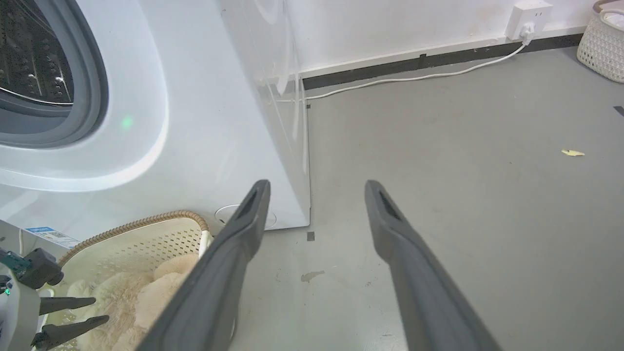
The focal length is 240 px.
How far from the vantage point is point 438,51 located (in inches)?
29.32

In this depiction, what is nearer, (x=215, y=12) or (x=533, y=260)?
(x=215, y=12)

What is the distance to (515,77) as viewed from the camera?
0.696 meters

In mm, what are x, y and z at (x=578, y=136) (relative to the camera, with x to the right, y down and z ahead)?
(640, -88, 538)

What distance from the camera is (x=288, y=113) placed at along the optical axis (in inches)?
16.97

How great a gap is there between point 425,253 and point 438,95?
77.3cm

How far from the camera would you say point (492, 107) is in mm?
644

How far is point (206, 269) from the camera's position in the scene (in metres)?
0.069

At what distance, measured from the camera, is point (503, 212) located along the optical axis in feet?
1.538

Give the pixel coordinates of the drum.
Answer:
[34,59]

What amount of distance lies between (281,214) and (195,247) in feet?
0.669

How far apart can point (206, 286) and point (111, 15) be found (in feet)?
0.872

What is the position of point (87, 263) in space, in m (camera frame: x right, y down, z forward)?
(-0.419, 0.169, 0.430)

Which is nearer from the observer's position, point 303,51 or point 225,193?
point 225,193

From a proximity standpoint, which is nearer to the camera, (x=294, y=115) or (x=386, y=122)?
(x=294, y=115)

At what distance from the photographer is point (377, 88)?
0.785 metres

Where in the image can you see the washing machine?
[205,121]

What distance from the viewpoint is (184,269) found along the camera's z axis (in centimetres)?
45.5

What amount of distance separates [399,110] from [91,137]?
696 millimetres
